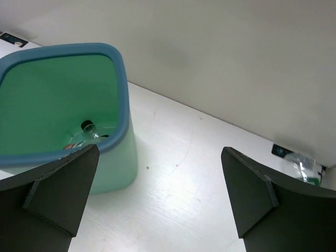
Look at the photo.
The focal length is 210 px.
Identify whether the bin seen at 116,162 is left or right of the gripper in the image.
left

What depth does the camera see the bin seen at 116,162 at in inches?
13.4 in

